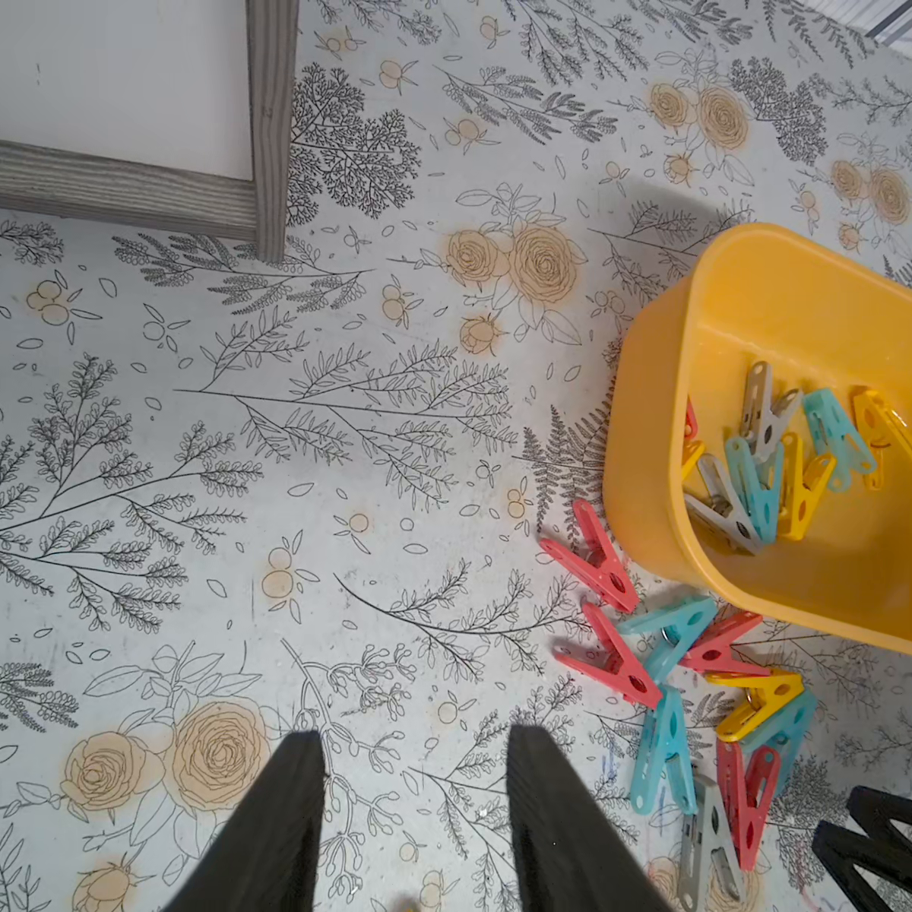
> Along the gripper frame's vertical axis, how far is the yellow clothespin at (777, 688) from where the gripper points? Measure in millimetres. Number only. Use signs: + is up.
-138
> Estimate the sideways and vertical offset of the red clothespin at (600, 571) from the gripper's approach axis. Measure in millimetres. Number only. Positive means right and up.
[93, -69]
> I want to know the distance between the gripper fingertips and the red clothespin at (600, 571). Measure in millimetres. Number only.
176
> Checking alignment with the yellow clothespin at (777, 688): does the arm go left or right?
right
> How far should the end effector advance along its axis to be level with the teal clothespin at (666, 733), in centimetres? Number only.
10.0
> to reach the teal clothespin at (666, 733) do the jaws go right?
Yes.
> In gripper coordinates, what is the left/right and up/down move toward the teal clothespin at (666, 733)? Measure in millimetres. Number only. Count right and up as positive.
[124, -132]
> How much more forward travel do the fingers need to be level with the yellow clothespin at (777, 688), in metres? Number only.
0.128
